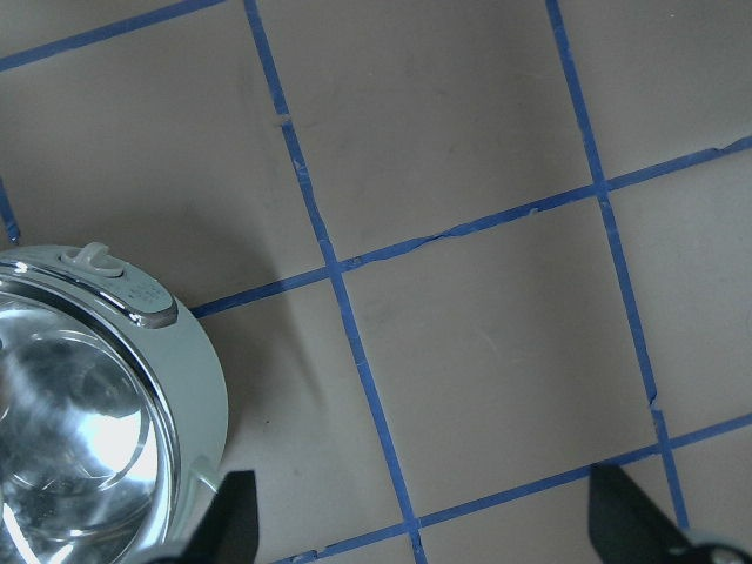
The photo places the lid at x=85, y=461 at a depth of 42.7 centimeters.
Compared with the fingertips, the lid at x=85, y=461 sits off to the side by 24.5 centimeters left.
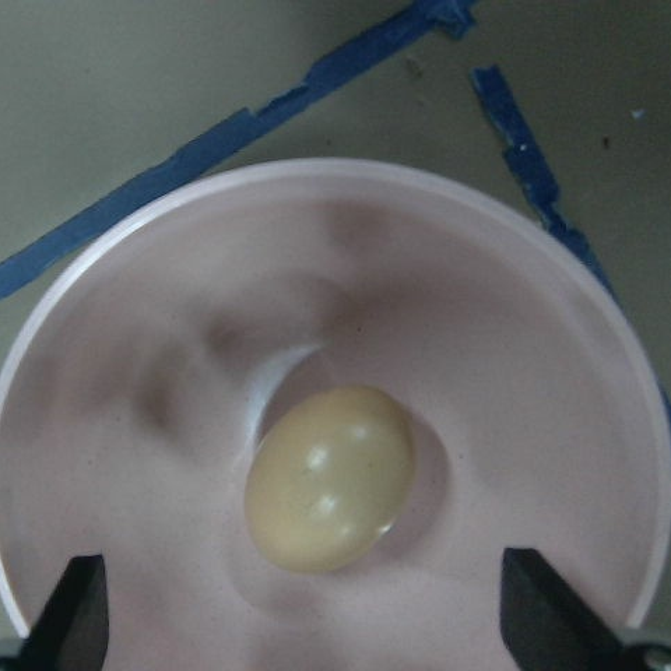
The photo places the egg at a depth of 17.1 centimeters.
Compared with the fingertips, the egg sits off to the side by 1.0 centimeters right.
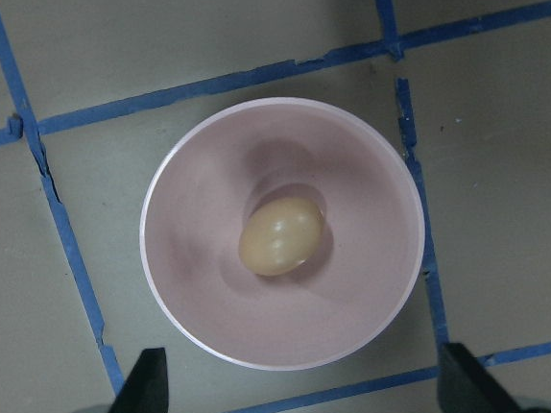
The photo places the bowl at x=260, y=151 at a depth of 26.4 centimeters.
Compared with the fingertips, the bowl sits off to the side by 1.5 centimeters left.
